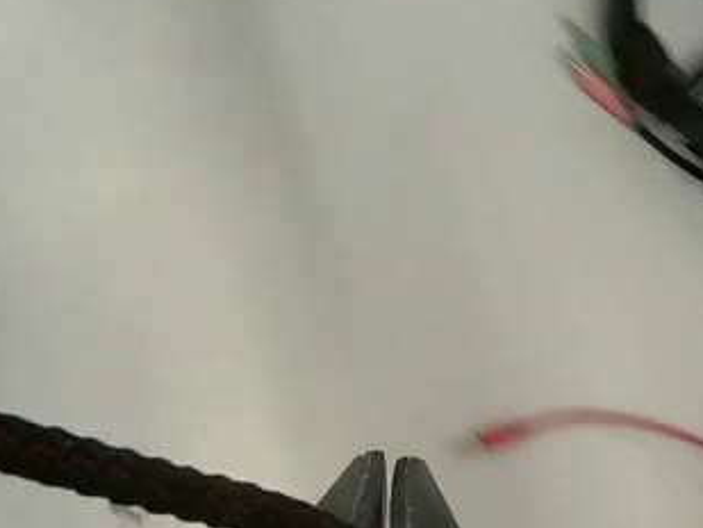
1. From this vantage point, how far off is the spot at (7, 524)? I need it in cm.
32.4 centimetres or so.
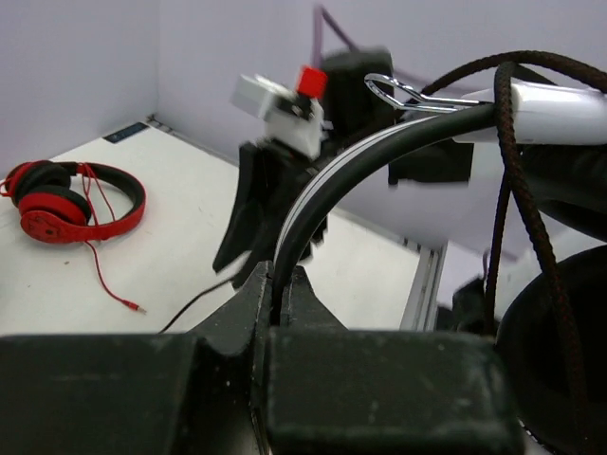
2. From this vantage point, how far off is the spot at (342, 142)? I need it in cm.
34.2 centimetres or so.
